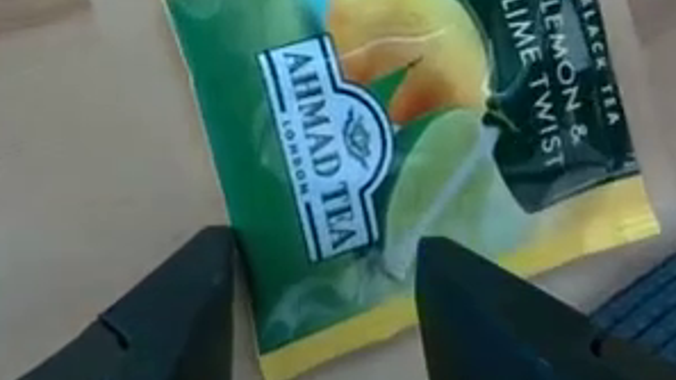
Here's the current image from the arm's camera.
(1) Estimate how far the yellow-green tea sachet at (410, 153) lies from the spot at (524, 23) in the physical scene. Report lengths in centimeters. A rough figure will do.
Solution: 3cm
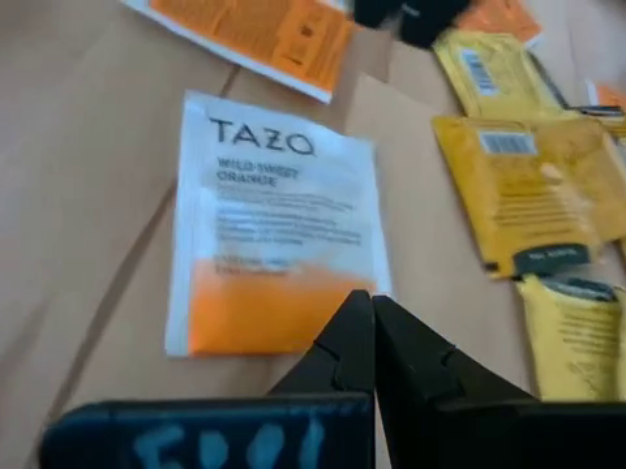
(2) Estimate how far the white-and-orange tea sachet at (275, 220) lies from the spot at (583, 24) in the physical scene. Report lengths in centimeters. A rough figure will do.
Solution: 30cm
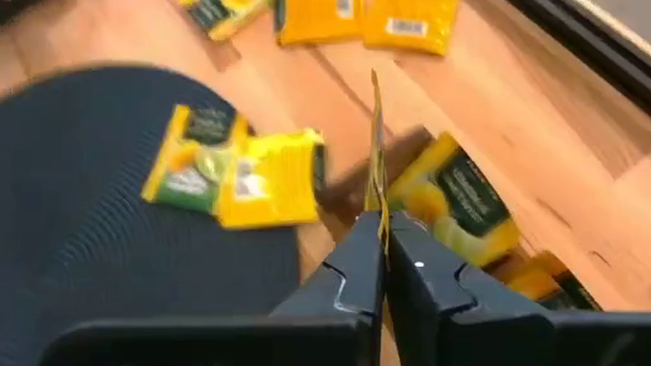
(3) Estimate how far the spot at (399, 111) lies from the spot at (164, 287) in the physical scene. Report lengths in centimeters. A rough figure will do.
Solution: 20cm
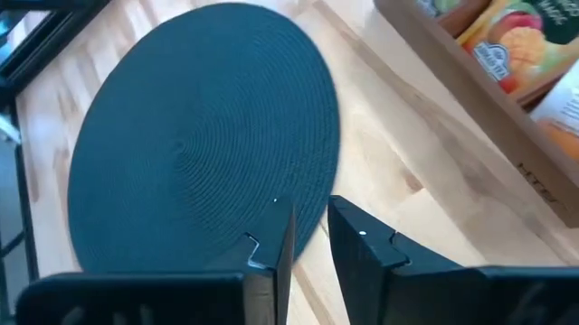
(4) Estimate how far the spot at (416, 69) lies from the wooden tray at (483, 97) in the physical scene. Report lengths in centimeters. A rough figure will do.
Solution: 7cm
